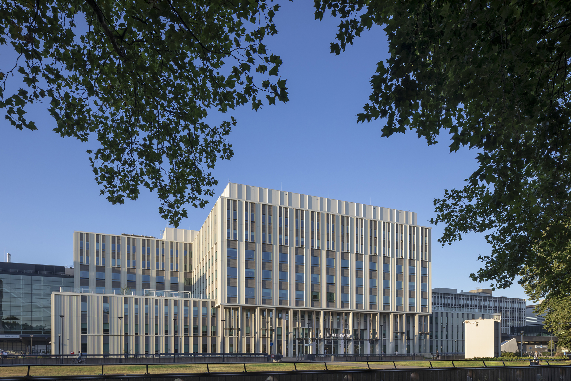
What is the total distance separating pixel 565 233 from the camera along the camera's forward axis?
12133 millimetres

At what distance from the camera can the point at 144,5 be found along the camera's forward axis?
349 inches

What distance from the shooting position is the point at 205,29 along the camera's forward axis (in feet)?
31.9

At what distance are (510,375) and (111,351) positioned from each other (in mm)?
52204

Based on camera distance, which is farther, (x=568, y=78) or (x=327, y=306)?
(x=327, y=306)

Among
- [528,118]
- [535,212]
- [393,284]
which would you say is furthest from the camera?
[393,284]

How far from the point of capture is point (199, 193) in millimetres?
14867

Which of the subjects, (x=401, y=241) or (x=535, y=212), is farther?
(x=401, y=241)

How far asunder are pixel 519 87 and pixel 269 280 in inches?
2280

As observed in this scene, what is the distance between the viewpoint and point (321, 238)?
68375mm

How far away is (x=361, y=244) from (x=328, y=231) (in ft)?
21.5

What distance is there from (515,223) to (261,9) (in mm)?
10886

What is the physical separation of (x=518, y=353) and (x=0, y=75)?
2330 inches

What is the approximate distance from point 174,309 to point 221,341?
27.4ft

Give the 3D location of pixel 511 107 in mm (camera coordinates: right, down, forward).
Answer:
(4031, -1475, 7773)

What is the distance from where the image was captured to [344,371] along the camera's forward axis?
17625 millimetres

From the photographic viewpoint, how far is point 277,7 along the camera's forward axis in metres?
11.0

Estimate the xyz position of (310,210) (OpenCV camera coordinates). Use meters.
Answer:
(3.86, 3.08, 68.19)

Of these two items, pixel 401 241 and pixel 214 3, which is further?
pixel 401 241

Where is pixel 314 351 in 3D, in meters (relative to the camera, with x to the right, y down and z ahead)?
(4.29, 23.87, 64.56)

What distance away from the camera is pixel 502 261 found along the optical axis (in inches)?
563

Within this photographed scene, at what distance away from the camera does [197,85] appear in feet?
41.0

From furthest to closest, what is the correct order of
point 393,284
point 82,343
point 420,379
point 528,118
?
point 393,284, point 82,343, point 420,379, point 528,118
